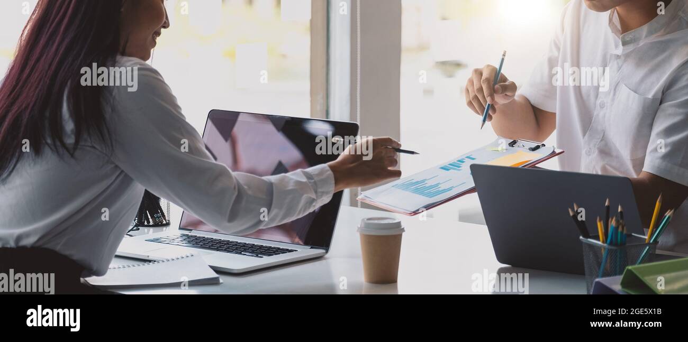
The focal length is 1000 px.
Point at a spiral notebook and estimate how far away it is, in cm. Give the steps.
Pixel: (159, 273)
Opposite edges: (84, 279), (213, 270)
Size in the image = √((213 − 84)² + (279 − 270)²) = 129 px
True size ≈ 18.1 cm
Depth = focal length × true size ÷ size in the image = 1000 × 18.1 ÷ 129 = 140.3 cm
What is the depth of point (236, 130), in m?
1.703
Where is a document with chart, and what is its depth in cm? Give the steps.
Pixel: (454, 176)
Opposite edges: (362, 201), (561, 150)
Size in the image = √((561 − 362)² + (201 − 150)²) = 205 px
True size ≈ 32.4 cm
Depth = focal length × true size ÷ size in the image = 1000 × 32.4 ÷ 205 = 158.0 cm
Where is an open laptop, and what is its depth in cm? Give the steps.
Pixel: (255, 159)
Opposite edges: (164, 258), (327, 120)
Size in the image = √((327 − 164)² + (258 − 120)²) = 214 px
True size ≈ 35.0 cm
Depth = focal length × true size ÷ size in the image = 1000 × 35.0 ÷ 214 = 163.6 cm
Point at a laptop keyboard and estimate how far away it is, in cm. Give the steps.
Pixel: (222, 245)
Opposite edges: (147, 240), (296, 250)
Size in the image = √((296 − 147)² + (250 − 240)²) = 149 px
True size ≈ 23.8 cm
Depth = focal length × true size ÷ size in the image = 1000 × 23.8 ÷ 149 = 159.7 cm
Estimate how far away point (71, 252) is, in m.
1.350
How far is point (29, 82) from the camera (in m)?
1.357
